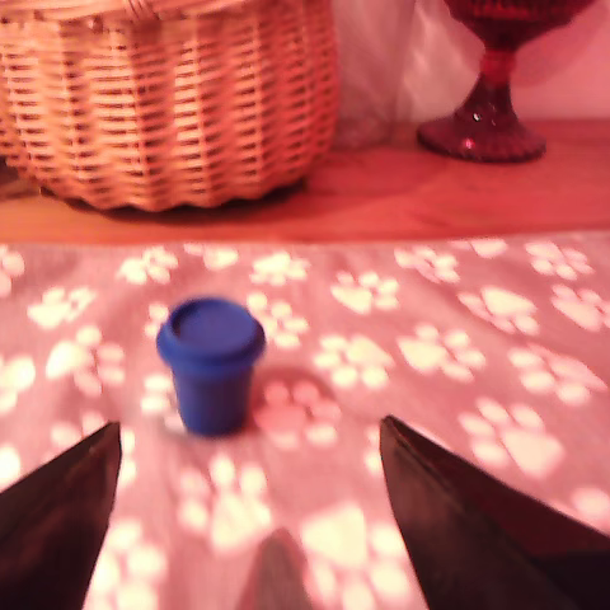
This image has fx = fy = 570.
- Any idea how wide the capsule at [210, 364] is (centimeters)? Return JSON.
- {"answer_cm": 3.1}
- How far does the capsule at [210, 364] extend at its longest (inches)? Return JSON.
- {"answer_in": 1.9}
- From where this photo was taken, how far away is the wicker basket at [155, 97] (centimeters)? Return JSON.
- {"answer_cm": 28.8}
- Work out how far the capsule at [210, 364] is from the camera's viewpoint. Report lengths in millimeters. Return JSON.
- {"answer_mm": 178}
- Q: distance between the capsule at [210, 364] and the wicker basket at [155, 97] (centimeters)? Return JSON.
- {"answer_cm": 16.8}
